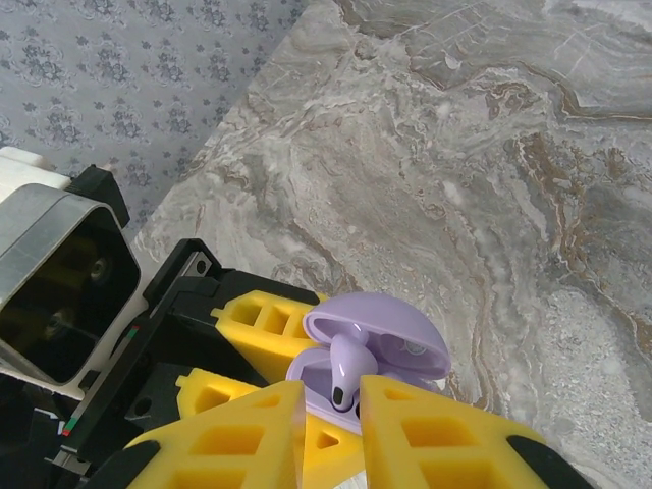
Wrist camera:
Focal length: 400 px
Judging by eye, pixel (332, 143) is 51.9 cm from the camera.
Of pixel (580, 366) and pixel (64, 301), the one farther from the camera is pixel (580, 366).
Measured from the camera, the closer of pixel (92, 408) and pixel (438, 168) is pixel (92, 408).
In the real scene, pixel (92, 408) and pixel (332, 143) are separated by 44.0 cm, point to point.
From where the picture was taken, pixel (502, 24) is about 45.9 cm away.
Pixel (438, 168) and pixel (64, 301) are 38.2 cm apart.
The depth of pixel (19, 109) is 53.3 cm.
